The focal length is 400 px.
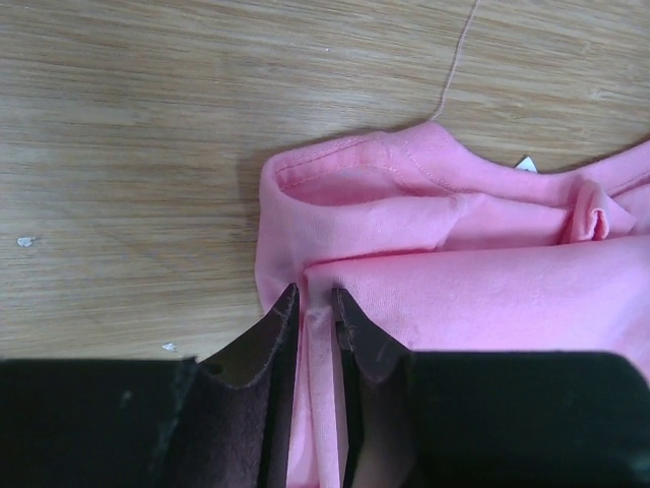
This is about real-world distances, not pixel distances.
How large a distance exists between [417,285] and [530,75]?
9.6 cm

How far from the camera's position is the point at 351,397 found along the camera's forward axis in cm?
6.7

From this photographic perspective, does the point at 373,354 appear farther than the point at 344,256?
No

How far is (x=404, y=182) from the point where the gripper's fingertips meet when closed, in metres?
0.054

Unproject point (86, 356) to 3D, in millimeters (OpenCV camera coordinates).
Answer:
(-86, 39, 142)

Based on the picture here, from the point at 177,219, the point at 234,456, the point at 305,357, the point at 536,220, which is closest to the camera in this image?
the point at 234,456

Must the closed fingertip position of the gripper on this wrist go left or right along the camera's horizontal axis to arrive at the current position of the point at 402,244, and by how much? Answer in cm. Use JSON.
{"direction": "right", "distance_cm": 3.3}

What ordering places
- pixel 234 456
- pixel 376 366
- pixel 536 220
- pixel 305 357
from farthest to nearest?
pixel 536 220 → pixel 305 357 → pixel 376 366 → pixel 234 456

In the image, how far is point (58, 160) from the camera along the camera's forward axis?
115 mm

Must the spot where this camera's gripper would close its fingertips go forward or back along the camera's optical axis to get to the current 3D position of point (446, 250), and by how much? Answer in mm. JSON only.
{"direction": "forward", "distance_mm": 22}

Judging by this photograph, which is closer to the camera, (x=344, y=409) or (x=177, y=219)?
(x=344, y=409)

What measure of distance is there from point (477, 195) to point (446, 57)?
0.182 feet

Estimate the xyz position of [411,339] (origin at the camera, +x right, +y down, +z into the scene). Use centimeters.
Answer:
(3.4, 3.6, 15.7)

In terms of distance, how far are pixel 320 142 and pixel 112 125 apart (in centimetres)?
6.5

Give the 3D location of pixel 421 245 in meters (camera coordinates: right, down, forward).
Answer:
(0.038, 0.000, 0.160)

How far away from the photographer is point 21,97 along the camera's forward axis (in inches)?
4.21

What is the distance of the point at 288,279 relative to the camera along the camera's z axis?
14.9cm

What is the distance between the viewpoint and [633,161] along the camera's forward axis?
19.3cm

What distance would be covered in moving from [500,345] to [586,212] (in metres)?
0.072

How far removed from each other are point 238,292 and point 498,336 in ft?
0.364

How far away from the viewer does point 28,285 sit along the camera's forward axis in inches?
4.96

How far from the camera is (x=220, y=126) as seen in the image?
12.7 cm

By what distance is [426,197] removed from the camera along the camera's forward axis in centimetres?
15.7

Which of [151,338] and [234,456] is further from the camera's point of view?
[151,338]

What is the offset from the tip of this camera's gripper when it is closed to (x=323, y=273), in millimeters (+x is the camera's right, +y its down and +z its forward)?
(2, -8, -5)

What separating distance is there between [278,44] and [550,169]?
0.136m

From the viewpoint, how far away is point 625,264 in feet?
0.594
